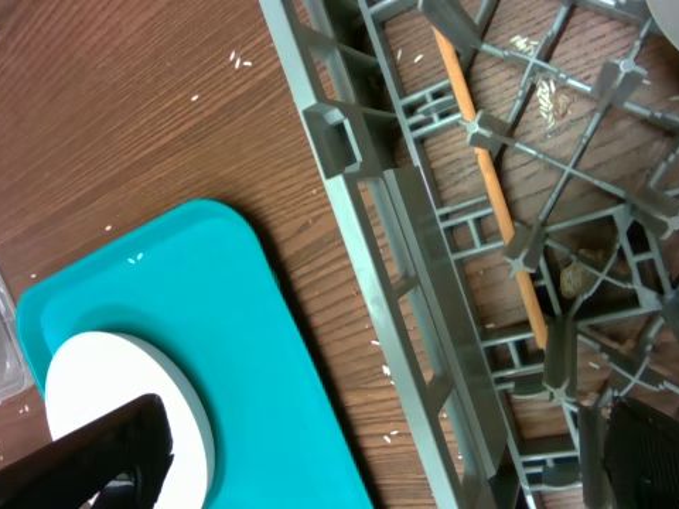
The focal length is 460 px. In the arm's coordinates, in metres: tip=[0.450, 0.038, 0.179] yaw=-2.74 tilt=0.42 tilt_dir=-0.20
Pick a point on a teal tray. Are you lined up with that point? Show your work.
Teal tray: pixel (194, 299)
Where the gripper would land: (498, 255)
Gap right in the image ≈ -0.230 m
Gap up in the image ≈ -0.053 m
Image right, in the arm's axes = (cos(yaw), sin(yaw)) = (cos(-2.74), sin(-2.74)) = (-0.920, -0.391)
Image up, in the arm's axes = (-sin(yaw), cos(yaw)) = (0.391, -0.920)
Move = gap right * image right + gap up * image up = -0.230 * (-0.920, -0.391) + (-0.053) * (0.391, -0.920) = (0.191, 0.139) m
Goal = tip + move = (0.450, 0.038) + (0.191, 0.139) = (0.641, 0.177) m
Distance to move = sqrt(0.191^2 + 0.139^2) = 0.236 m
Lined up (within 0.02 m)? 0.236 >= 0.02, so no
